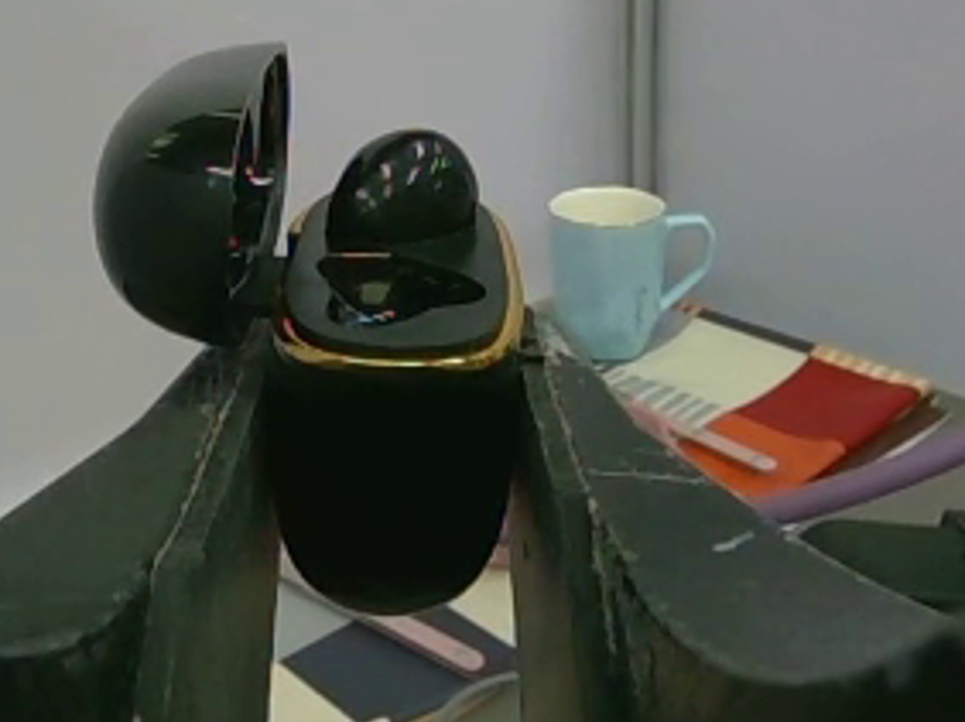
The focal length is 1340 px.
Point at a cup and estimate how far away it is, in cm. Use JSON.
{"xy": [610, 227], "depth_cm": 92.2}
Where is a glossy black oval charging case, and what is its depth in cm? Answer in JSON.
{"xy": [388, 415], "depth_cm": 12.0}
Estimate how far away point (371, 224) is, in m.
0.135
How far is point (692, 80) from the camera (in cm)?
109.4
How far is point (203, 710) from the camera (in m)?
0.084
